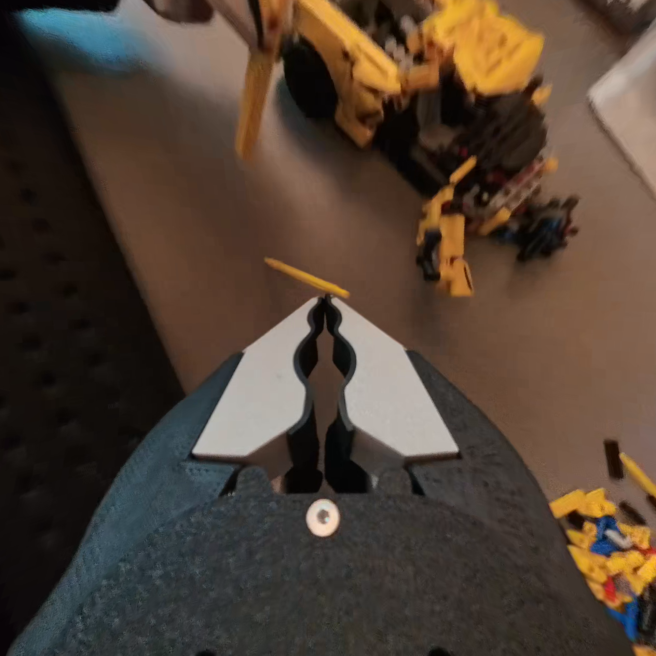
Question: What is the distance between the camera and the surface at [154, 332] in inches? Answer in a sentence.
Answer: The surface at [154, 332] is at a depth of 6.6 inches.

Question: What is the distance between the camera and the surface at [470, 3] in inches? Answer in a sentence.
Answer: The surface at [470, 3] is at a depth of 6.5 inches.

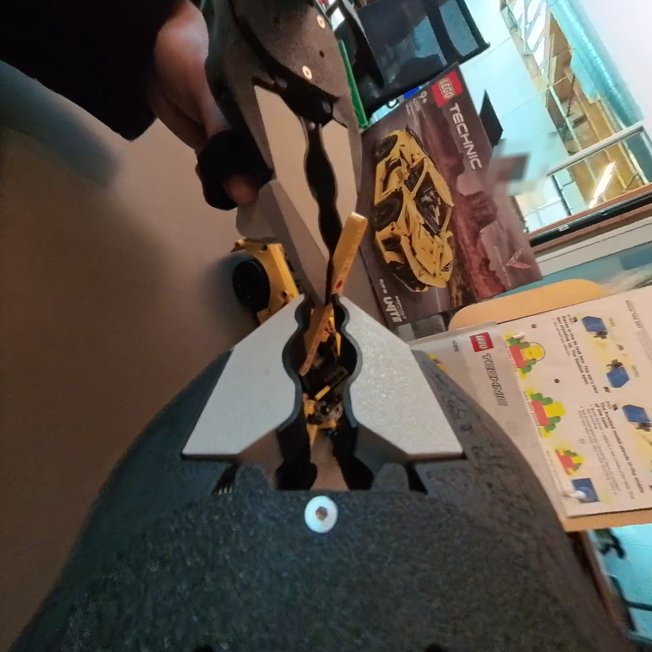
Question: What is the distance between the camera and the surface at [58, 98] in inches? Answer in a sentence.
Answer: The surface at [58, 98] is at a depth of 8.0 inches.

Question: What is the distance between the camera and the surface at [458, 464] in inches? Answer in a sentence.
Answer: The surface at [458, 464] is at a depth of 2.4 inches.

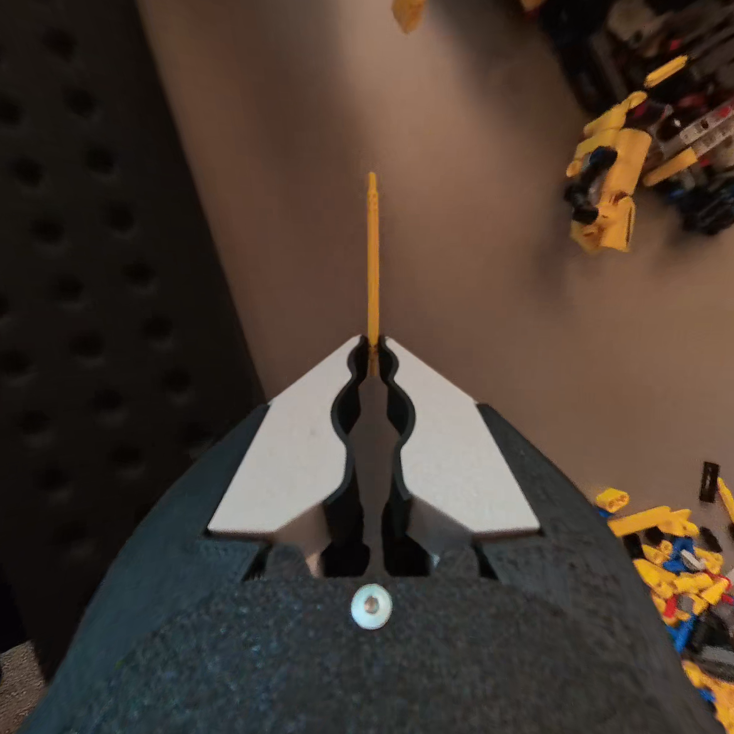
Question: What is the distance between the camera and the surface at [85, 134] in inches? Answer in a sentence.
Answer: The surface at [85, 134] is at a depth of 5.1 inches.

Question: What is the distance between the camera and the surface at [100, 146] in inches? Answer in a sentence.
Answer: The surface at [100, 146] is at a depth of 5.1 inches.

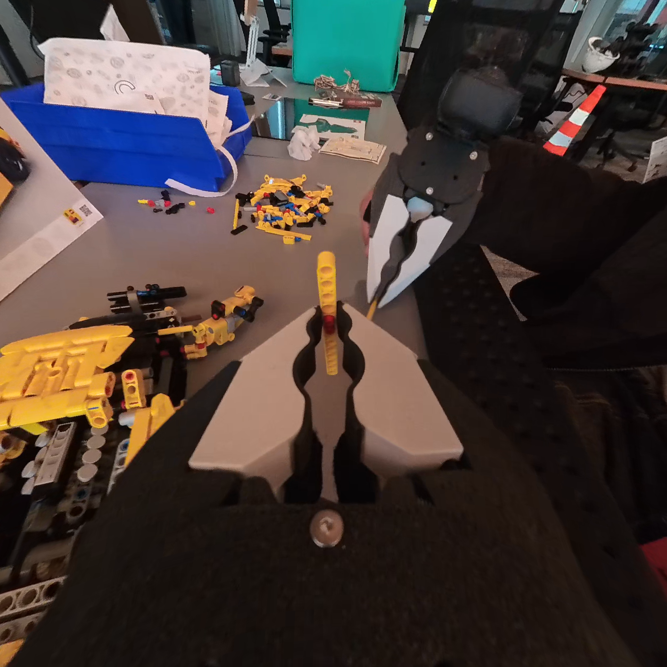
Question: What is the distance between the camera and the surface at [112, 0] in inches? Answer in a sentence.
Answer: The surface at [112, 0] is at a depth of 108.9 inches.

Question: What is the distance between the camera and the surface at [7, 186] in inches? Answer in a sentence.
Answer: The surface at [7, 186] is at a depth of 11.4 inches.

